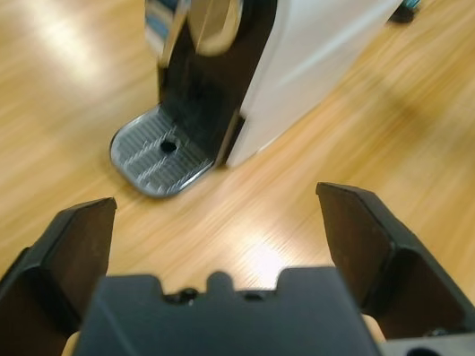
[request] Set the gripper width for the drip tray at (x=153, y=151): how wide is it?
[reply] 3 inches
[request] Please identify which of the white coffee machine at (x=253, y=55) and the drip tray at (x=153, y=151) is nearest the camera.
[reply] The white coffee machine
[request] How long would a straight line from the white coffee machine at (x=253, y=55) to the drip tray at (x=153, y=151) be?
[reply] 5 inches
